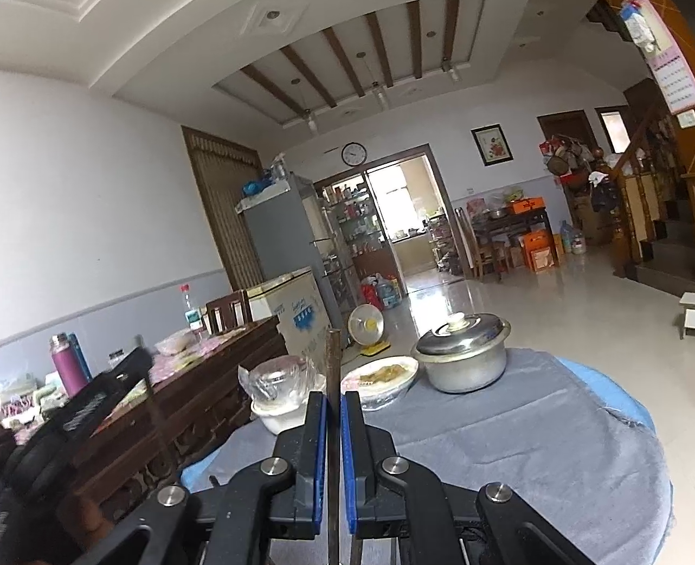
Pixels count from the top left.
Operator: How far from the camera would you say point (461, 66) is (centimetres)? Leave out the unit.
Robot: 349.0
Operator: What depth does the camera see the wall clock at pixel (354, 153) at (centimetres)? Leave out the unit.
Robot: 474.9
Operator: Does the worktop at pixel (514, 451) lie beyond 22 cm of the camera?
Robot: Yes
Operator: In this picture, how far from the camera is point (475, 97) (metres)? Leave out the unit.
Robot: 4.183
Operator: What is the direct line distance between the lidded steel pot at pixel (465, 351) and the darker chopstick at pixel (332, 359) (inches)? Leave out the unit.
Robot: 20.8
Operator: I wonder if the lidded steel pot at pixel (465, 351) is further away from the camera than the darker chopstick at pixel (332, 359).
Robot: Yes
